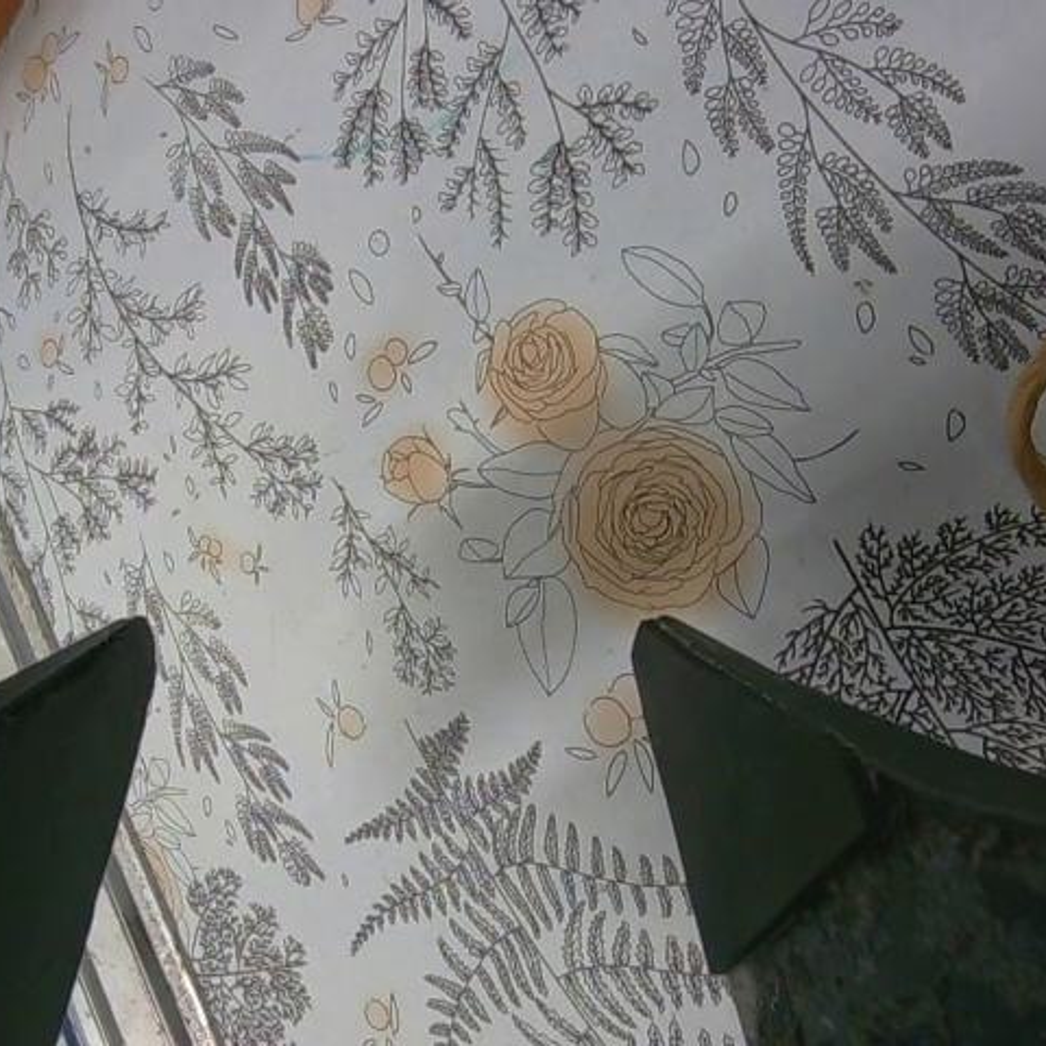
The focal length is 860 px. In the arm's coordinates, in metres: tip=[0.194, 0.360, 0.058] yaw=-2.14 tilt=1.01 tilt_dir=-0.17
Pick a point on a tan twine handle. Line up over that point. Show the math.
Tan twine handle: at (1025, 436)
Spot straight below the gripper: (515, 620)
Offset right in the picture ≈ 0.093 m
Offset up in the picture ≈ 0.032 m
Picture right, in the arm's axes = (cos(yaw), sin(yaw)) = (cos(-2.14), sin(-2.14)) = (-0.539, -0.842)
Picture up, in the arm's axes = (-sin(yaw), cos(yaw)) = (0.842, -0.539)
Move = offset right × picture right + offset up × picture up = 0.093 × (-0.539, -0.842) + 0.032 × (0.842, -0.539) = (-0.023, -0.096) m
New position = tip + move = (0.194, 0.360) + (-0.023, -0.096) = (0.171, 0.264) m
Length of the move = √((-0.023)² + (-0.096)²) = 0.099 m
Already lined up (within 0.02 m)? 0.099 ≥ 0.02, so no
